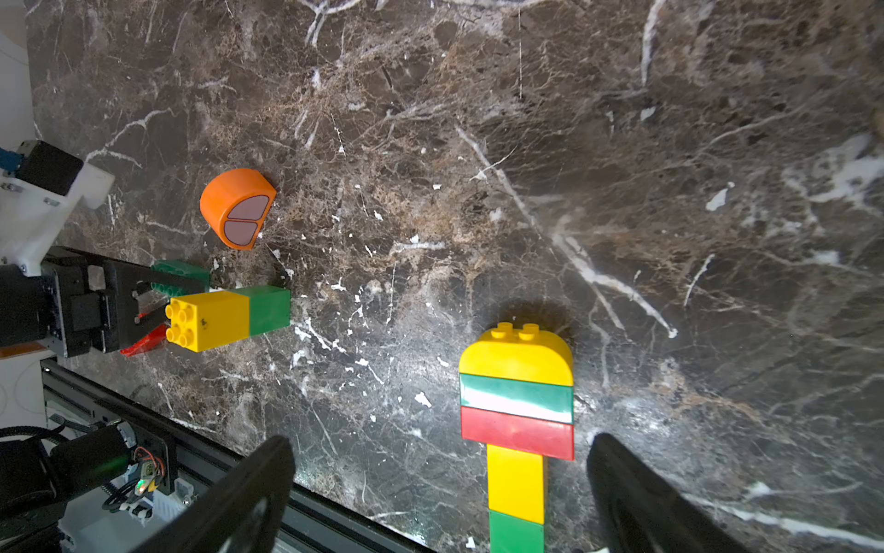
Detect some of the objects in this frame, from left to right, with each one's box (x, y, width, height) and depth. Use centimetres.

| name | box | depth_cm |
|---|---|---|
| orange toy block | [200, 169, 76, 81] | 25.8 |
| green toy block | [230, 285, 61, 51] | 26.4 |
| yellow toy block | [459, 323, 114, 63] | 16.9 |
| green toy block | [460, 374, 113, 50] | 16.7 |
| red toy block | [461, 406, 114, 54] | 16.7 |
| yellow toy block | [487, 445, 59, 80] | 17.8 |

